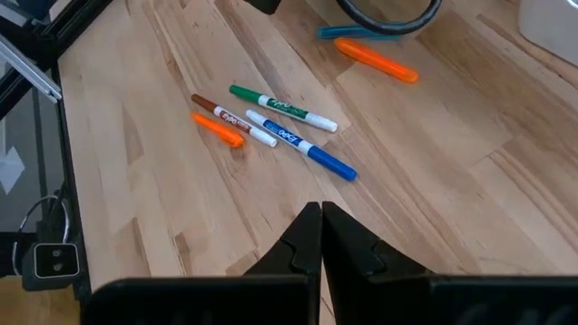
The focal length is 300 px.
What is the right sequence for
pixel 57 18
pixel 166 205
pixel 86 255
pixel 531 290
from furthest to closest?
pixel 57 18 > pixel 86 255 > pixel 166 205 > pixel 531 290

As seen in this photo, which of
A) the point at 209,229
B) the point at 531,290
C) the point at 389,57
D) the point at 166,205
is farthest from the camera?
the point at 166,205

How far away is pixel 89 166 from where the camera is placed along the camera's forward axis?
0.423 m

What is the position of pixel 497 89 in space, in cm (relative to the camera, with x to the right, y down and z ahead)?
(15.6, -5.5, 21.5)

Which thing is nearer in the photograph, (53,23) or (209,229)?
(209,229)

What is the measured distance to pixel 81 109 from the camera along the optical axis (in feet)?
1.569

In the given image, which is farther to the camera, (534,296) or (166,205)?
(166,205)

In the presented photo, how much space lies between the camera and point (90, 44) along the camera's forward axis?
1.730ft

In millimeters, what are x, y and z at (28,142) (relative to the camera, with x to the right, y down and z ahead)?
(-1968, -147, 2240)

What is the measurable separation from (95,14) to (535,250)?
70.6cm

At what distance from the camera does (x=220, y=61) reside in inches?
14.15

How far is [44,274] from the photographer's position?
32.4 centimetres

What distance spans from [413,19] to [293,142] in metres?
0.155

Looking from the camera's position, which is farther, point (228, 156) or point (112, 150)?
point (112, 150)

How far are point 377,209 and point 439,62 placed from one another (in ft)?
0.435

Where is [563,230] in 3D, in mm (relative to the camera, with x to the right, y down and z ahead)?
(170, 42, 177)

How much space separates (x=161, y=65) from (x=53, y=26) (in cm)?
32.7

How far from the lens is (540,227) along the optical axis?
18.2cm

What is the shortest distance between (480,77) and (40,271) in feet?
1.539

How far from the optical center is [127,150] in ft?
1.291

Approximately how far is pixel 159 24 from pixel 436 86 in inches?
15.98

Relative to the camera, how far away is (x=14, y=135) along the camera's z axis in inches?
93.38

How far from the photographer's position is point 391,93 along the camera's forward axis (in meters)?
0.252
